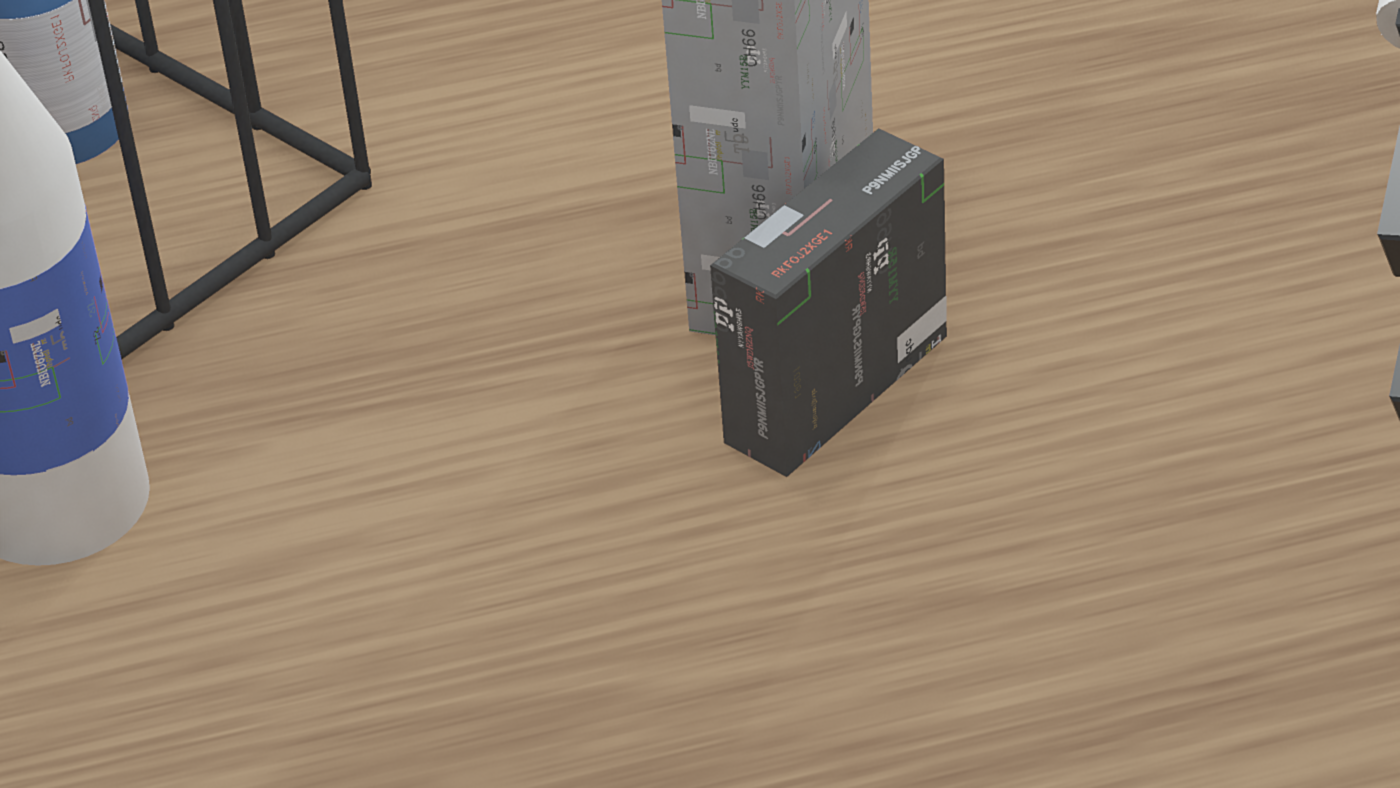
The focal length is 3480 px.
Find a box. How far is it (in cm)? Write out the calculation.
Position in the image: (830, 301)
Endpoints: (720, 396), (944, 198)
Apparent span = sqrt((944 - 720)**2 + (396 - 198)**2) = 299 px
True span ~ 9.6 cm
Distance = focal length * true span / apparent span = 3480 * 9.6 / 299 = 111.7 cm
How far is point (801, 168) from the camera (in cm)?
110.5
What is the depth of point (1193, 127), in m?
1.233
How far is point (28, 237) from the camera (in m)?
1.022
